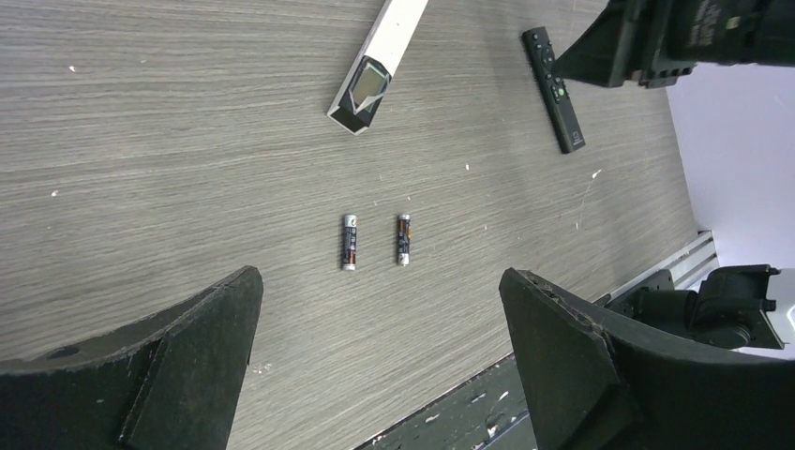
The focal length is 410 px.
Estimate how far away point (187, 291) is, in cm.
24.9
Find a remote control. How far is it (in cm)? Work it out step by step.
Location: (536, 42)
Endpoints: (531, 29), (575, 149)
Span in the image = sqrt((575 - 531)^2 + (149 - 29)^2) = 128 px
Real span: about 15.0 cm
Distance = focal length * real span / span in the image = 410 * 15.0 / 128 = 48.0 cm
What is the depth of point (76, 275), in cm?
22.0
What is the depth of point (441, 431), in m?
0.343
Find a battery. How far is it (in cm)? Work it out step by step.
Location: (349, 219)
Endpoints: (348, 270), (350, 215)
Span in the image = sqrt((350 - 348)^2 + (270 - 215)^2) = 55 px
Real span: about 4.2 cm
Distance = focal length * real span / span in the image = 410 * 4.2 / 55 = 31.3 cm
